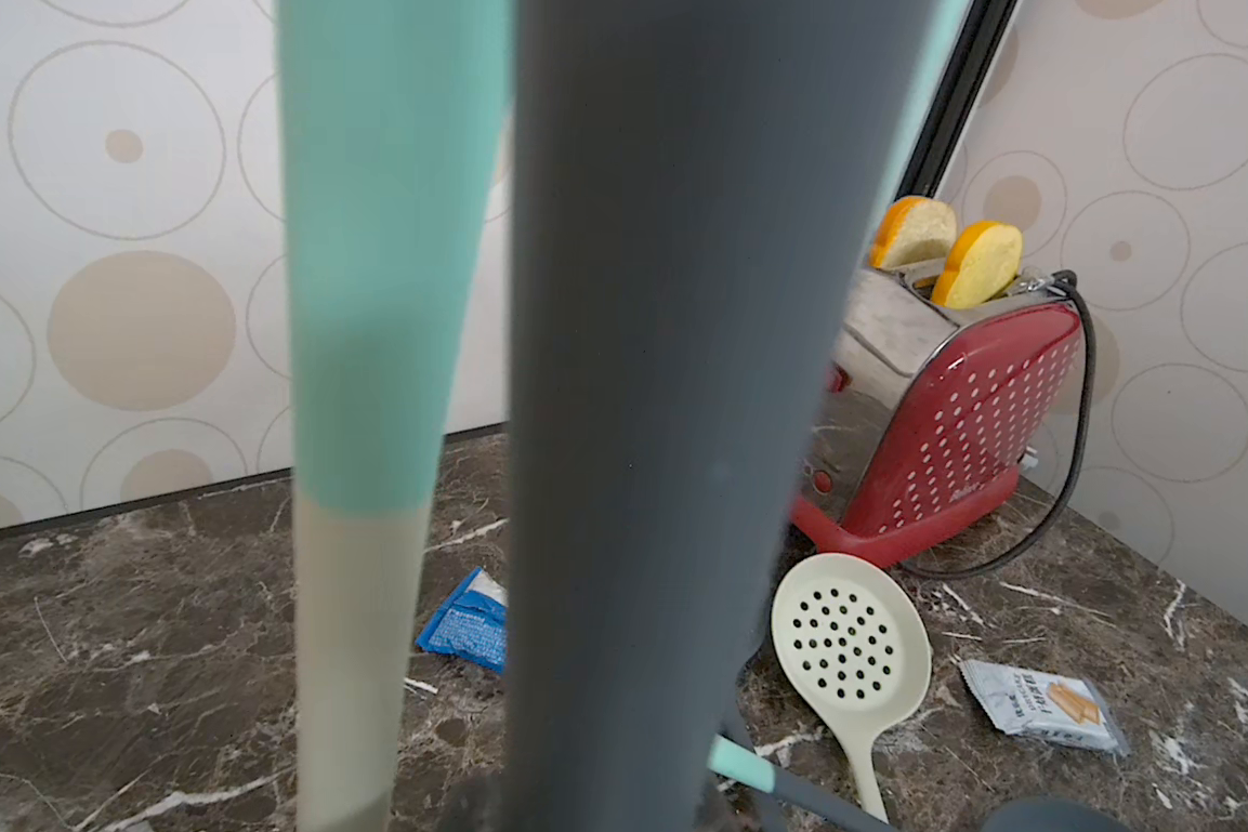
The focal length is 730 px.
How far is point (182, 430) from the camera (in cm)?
50.8
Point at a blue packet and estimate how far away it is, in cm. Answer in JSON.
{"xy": [469, 628], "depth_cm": 42.5}
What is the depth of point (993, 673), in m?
0.488
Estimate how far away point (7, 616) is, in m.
0.393
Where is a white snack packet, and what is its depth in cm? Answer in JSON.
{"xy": [1038, 704], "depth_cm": 46.6}
